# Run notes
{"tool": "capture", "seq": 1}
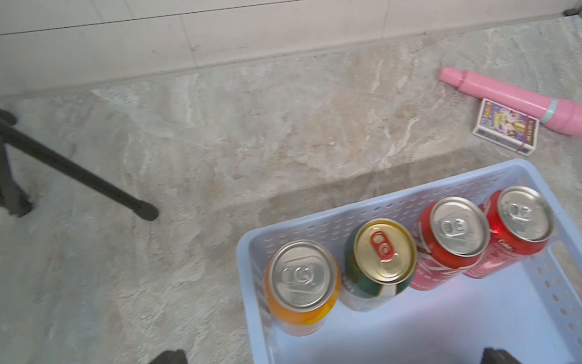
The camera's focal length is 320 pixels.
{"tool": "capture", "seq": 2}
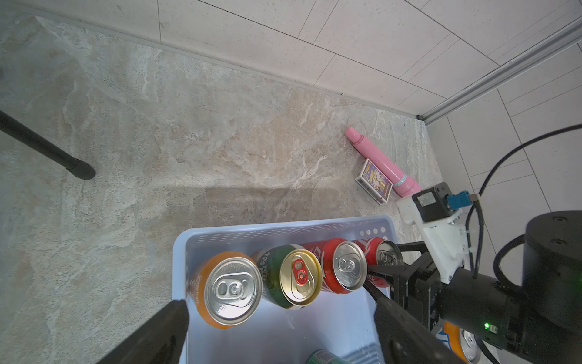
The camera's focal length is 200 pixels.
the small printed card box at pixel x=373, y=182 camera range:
17.6 inches
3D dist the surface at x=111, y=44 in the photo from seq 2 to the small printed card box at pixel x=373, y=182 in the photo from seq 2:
20.2 inches
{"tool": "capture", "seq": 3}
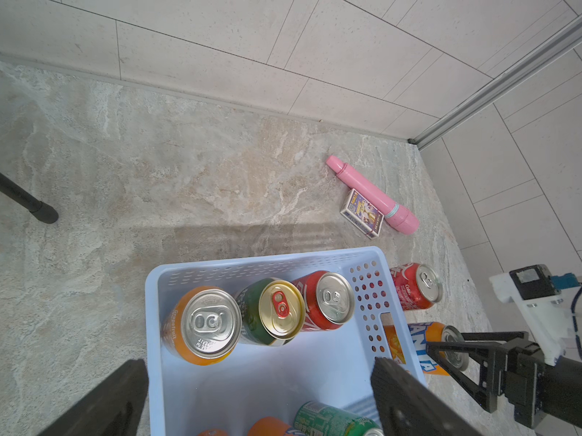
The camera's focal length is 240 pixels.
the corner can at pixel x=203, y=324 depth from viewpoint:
7.6 inches
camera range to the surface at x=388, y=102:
24.3 inches
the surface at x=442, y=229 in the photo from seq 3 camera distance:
26.3 inches
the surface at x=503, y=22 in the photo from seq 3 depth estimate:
19.9 inches
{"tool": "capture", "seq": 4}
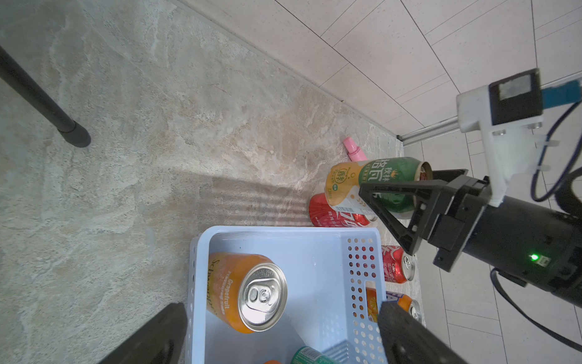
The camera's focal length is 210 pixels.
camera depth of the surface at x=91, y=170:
8.1 inches
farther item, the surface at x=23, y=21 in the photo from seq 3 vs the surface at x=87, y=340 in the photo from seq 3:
The surface at x=23, y=21 in the photo from seq 3
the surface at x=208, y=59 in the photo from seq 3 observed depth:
15.6 inches
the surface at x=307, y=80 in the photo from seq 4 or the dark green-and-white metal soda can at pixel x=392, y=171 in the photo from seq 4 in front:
The dark green-and-white metal soda can at pixel x=392, y=171 in the photo from seq 4
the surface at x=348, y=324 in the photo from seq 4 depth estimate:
15.9 inches
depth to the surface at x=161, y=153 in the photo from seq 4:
9.8 inches
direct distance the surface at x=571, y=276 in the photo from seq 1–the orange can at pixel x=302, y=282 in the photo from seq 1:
13.5 inches
